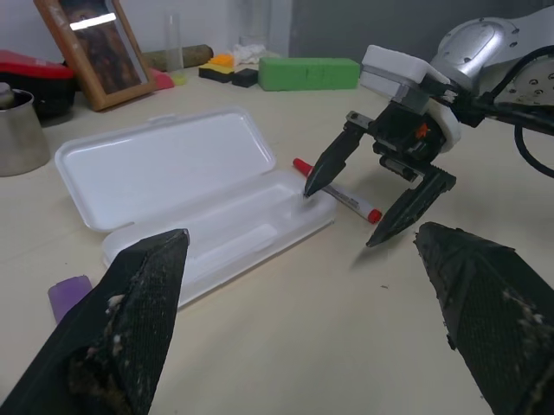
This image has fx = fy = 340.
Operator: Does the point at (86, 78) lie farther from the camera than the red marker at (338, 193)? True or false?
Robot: true
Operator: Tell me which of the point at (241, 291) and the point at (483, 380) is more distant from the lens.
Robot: point at (241, 291)
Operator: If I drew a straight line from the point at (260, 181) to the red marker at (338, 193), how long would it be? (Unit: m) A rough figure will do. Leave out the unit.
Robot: 0.08
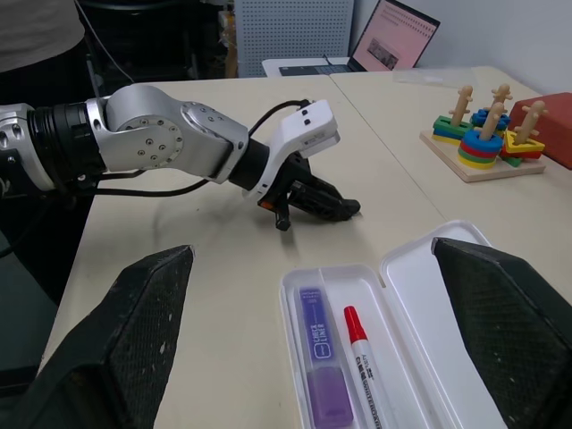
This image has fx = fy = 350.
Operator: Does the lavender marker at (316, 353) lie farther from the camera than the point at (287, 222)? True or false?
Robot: false
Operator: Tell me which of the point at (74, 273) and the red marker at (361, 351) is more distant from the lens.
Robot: point at (74, 273)
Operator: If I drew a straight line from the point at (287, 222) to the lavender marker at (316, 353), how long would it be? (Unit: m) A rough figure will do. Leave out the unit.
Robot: 0.13
